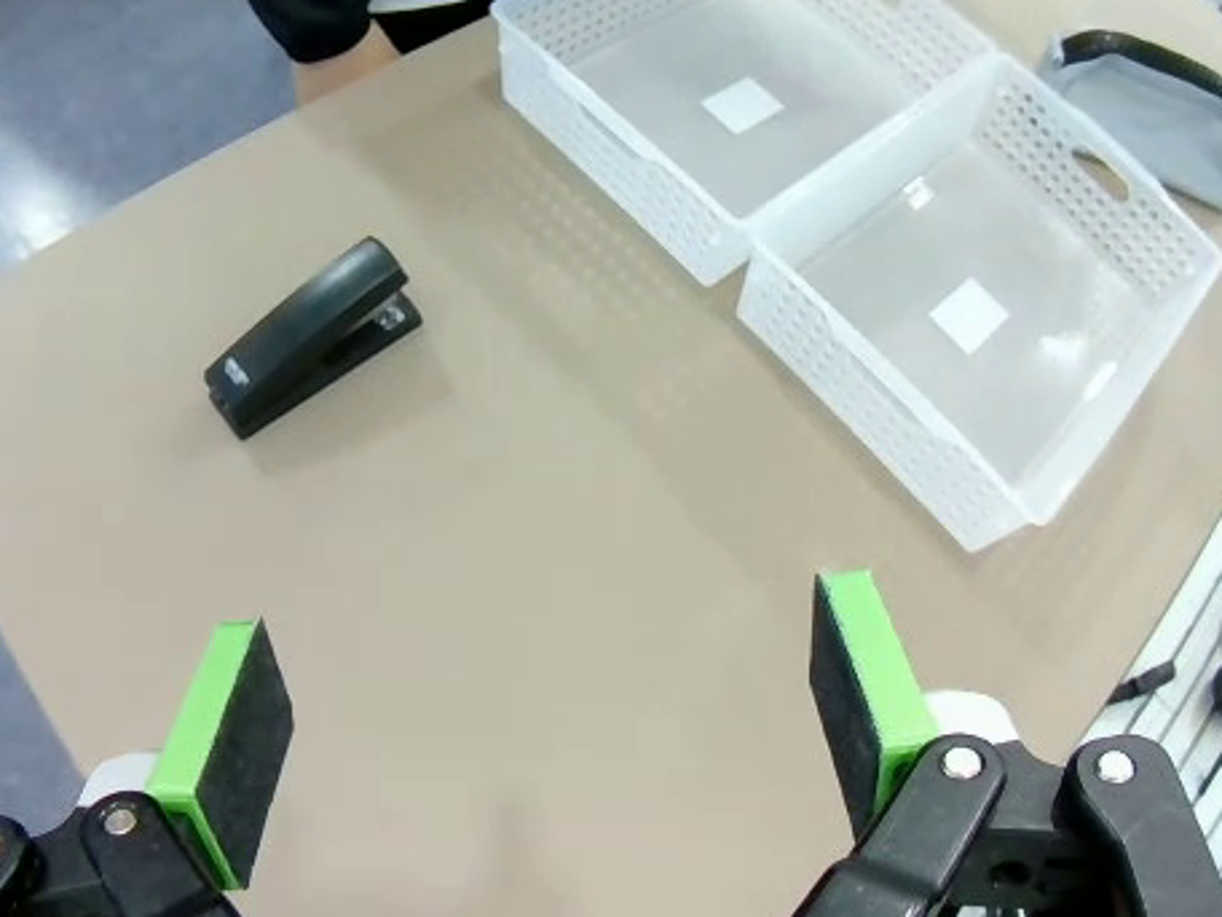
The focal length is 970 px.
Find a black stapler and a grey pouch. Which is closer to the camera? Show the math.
Black stapler: pixel (349, 309), depth ≈ 47.8 cm
Grey pouch: pixel (1183, 121), depth ≈ 60.7 cm
Comparison: 47.8 < 60.7
Closer: black stapler
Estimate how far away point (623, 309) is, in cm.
54.7
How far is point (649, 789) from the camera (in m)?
0.41
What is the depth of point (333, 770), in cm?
41.1
